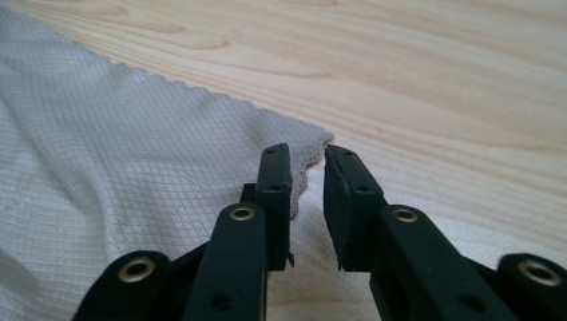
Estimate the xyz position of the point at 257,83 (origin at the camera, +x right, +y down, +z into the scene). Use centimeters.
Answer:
(-1.4, -4.2, 15.8)

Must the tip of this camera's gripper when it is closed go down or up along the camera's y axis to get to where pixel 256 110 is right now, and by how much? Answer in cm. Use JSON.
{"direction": "up", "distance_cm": 3.0}

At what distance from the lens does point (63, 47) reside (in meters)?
0.173

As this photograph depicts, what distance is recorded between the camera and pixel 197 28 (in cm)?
18.2

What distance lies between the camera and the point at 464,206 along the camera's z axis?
4.79 inches

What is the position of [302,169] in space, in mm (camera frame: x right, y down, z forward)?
(8, 3, 115)

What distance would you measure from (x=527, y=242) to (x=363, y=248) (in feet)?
0.280

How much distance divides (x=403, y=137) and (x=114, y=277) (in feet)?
0.419

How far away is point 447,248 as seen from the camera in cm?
6.0

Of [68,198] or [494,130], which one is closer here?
[68,198]

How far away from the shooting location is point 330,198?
93 millimetres

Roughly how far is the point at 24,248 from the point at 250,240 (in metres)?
0.082

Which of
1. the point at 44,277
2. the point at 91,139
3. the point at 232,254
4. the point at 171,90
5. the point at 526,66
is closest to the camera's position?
the point at 232,254

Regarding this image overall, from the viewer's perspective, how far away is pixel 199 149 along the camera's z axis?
0.111 meters

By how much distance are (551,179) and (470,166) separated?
0.110ft

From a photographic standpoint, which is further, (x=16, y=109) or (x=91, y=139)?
(x=16, y=109)

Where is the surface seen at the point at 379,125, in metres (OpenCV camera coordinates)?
(0.048, -0.018, 0.143)

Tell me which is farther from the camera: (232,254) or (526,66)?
(526,66)

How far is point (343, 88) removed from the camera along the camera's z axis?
154 millimetres

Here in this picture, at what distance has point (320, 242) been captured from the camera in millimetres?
117

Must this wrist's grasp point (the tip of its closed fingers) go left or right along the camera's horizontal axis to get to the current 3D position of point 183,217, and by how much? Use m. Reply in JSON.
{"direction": "left", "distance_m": 0.041}

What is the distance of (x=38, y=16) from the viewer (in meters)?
0.194

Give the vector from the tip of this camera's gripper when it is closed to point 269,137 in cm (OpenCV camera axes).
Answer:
(-1.4, -1.8, 0.3)

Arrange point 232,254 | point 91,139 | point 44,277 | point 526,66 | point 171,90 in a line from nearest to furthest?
point 232,254 < point 44,277 < point 91,139 < point 171,90 < point 526,66

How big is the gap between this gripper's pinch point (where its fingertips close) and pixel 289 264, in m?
0.032

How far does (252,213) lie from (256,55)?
122mm

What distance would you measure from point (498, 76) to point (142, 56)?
20.1 centimetres
